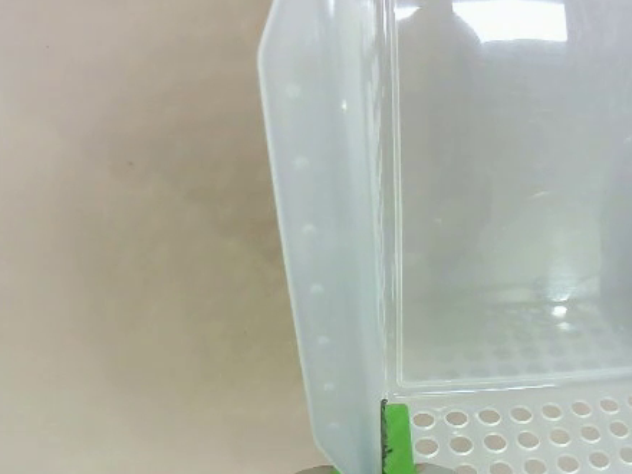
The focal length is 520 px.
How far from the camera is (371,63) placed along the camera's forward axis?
14.9 cm

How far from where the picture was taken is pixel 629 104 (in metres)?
0.15

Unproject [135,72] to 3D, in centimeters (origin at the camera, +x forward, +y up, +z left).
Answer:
(15.8, 5.4, 5.9)

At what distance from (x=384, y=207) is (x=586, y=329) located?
0.10 meters

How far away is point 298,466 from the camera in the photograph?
23.1 cm

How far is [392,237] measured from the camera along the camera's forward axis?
176 mm

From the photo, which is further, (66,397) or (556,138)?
(66,397)

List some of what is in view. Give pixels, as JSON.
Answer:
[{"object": "translucent wall", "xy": [332, 219]}]

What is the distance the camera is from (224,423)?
225 millimetres

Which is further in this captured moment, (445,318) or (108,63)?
(445,318)

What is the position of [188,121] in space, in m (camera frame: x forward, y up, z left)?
(0.164, 0.038, 0.041)

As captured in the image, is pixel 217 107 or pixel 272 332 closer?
pixel 217 107

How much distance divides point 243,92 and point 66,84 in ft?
0.21

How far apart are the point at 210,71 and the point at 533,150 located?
0.347 ft

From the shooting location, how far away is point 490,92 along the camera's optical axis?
15.2 cm

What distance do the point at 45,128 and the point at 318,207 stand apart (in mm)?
138

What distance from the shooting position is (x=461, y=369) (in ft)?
0.65

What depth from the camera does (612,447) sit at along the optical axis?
0.17m
